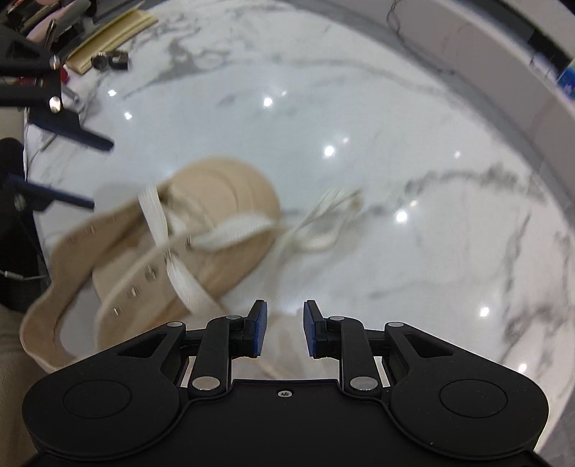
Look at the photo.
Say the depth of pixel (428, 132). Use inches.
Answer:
10.7in
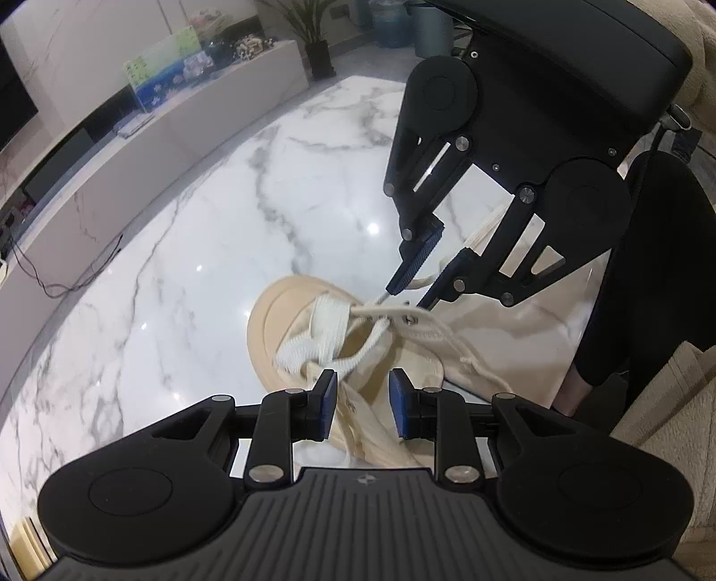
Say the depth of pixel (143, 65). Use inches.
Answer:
38.0in
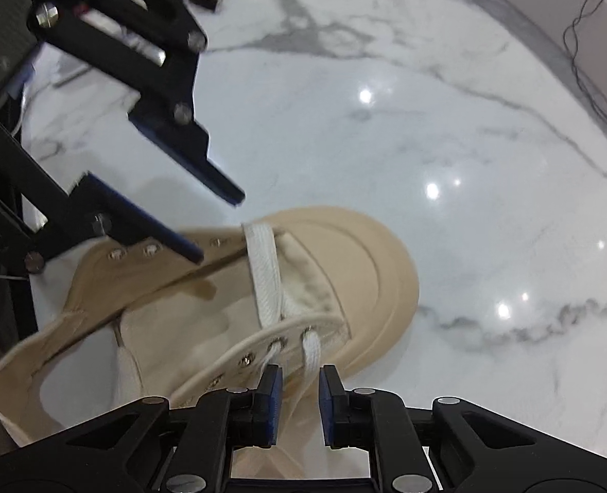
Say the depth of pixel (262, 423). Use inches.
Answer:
3.6in
